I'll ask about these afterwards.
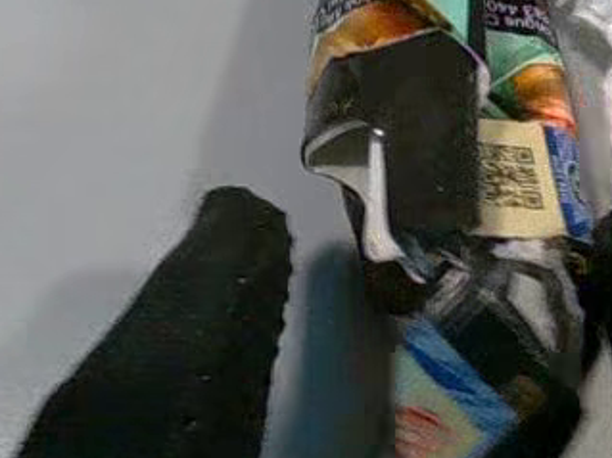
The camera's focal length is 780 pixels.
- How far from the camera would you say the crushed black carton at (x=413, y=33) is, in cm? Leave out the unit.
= 10.0
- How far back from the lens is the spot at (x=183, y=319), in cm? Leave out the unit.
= 7.5
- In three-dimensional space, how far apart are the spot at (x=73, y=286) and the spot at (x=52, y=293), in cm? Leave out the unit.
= 0.3
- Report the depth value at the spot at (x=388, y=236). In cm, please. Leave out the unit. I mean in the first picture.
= 9.3
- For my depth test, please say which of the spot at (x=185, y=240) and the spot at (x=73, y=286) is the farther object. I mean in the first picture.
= spot at (x=73, y=286)
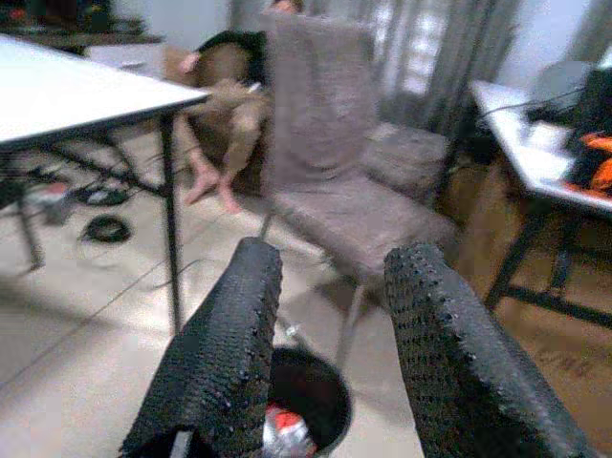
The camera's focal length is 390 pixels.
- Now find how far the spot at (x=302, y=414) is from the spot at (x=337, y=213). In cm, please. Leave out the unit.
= 48.2
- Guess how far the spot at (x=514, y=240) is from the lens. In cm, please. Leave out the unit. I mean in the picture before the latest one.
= 9.2
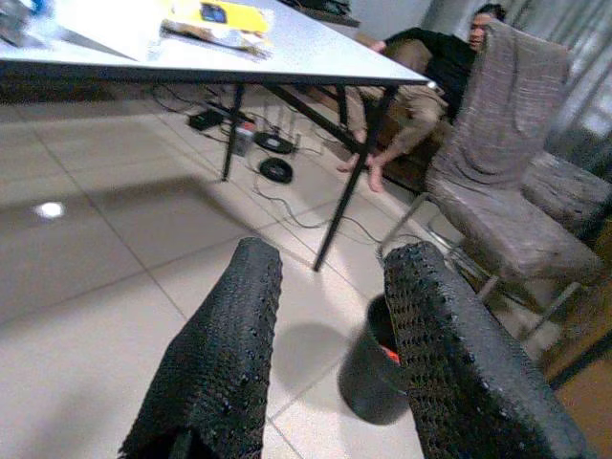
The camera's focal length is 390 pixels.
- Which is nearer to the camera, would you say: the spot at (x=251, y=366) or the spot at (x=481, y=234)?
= spot at (x=251, y=366)
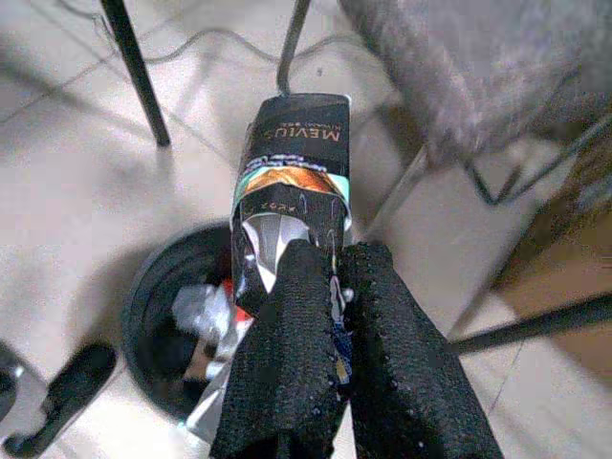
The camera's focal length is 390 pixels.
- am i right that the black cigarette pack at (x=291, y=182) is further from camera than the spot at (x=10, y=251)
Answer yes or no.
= no
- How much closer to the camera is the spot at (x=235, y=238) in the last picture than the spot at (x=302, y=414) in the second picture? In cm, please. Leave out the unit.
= 73.3
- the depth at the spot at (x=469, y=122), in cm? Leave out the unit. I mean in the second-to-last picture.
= 112.7
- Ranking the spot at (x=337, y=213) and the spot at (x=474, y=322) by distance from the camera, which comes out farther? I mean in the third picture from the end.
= spot at (x=337, y=213)
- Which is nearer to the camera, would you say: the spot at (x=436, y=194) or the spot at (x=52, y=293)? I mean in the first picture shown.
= spot at (x=436, y=194)
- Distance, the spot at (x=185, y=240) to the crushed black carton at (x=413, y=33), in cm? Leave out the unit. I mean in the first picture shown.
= 4.0
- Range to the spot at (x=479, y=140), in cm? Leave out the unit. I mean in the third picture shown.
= 116.2
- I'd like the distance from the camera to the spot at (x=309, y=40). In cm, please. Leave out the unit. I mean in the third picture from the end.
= 100.4
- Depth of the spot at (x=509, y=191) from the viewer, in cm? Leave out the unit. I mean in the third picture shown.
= 127.9
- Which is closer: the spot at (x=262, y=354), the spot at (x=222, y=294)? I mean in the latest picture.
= spot at (x=262, y=354)
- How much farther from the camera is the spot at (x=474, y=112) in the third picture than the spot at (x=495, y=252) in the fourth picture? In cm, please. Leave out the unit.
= 31.3
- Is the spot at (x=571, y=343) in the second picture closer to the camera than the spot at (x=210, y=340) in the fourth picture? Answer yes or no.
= no
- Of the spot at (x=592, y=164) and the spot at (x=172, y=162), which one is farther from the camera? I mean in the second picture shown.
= spot at (x=172, y=162)
